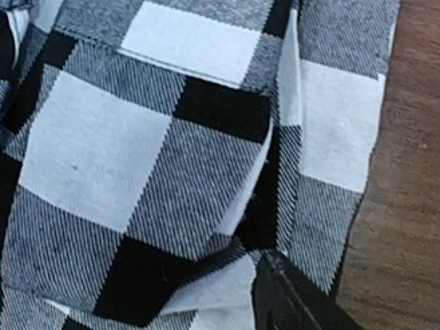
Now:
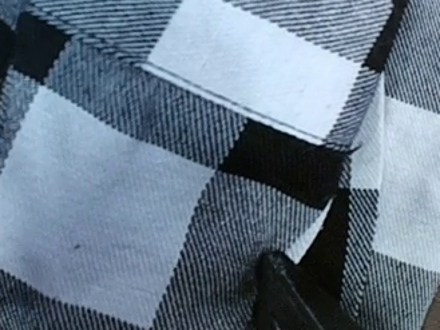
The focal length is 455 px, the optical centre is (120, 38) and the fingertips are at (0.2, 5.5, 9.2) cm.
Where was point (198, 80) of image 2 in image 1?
[152, 55]
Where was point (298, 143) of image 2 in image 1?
[222, 89]
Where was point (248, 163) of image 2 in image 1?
[192, 109]
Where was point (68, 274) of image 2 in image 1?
[67, 191]
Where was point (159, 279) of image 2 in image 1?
[132, 196]
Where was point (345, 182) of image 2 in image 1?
[276, 122]
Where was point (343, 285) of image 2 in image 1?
[278, 200]
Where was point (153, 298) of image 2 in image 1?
[127, 210]
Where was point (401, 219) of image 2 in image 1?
[320, 149]
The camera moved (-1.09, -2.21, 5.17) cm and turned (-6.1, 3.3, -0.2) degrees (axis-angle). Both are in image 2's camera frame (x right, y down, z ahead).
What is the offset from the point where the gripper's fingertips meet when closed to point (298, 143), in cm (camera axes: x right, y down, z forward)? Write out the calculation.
In image 1: (222, 89)
Lens distortion: too large to triangulate
Estimated depth ≈ 8.2 cm
Right of the camera ≈ 3.5 cm
Down from the camera ≈ 2.1 cm
From the fingertips = (right, down, depth) − fingertips = (3.5, 2.1, 8.2) − (0.2, 5.5, 9.2) = (3.3, -3.4, -1.0) cm
Between the fingers? no
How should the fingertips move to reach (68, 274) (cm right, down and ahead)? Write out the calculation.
In image 1: (67, 191)
Lens distortion: too large to triangulate
Estimated depth ≈ 8.3 cm
Right of the camera ≈ -1.0 cm
Down from the camera ≈ 4.8 cm
From the fingertips = (right, down, depth) − fingertips = (-1.0, 4.8, 8.3) − (0.2, 5.5, 9.2) = (-1.2, -0.7, -0.9) cm
Between the fingers? yes
